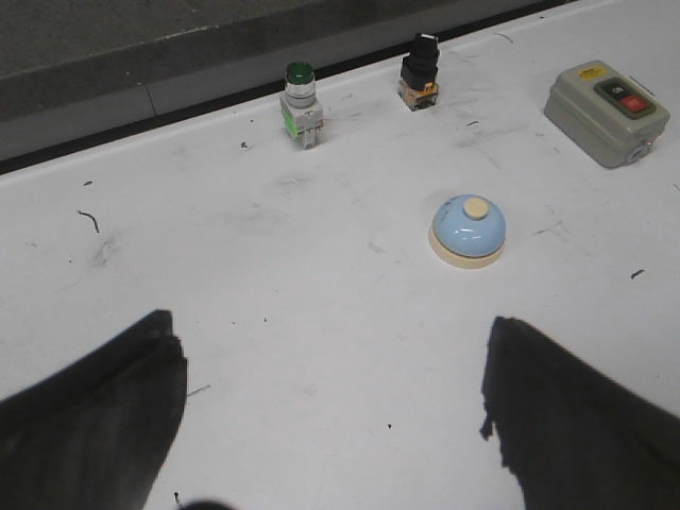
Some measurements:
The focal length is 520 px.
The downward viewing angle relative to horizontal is 56 degrees.
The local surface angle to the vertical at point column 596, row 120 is 5 degrees.
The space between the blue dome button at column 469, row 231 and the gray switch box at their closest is 145mm.
